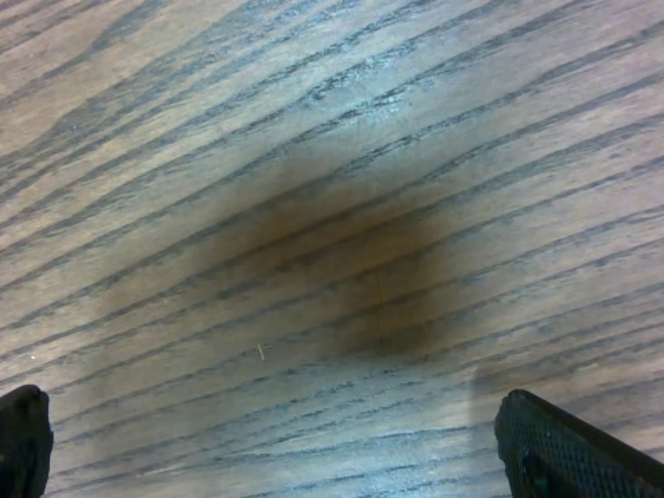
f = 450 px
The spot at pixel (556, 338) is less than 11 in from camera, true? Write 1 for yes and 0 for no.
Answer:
1
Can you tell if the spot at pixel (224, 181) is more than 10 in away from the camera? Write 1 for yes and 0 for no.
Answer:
0
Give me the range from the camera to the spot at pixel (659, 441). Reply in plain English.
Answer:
The camera is 4.6 in from the spot at pixel (659, 441).
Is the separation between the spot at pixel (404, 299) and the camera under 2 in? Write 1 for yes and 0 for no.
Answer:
0
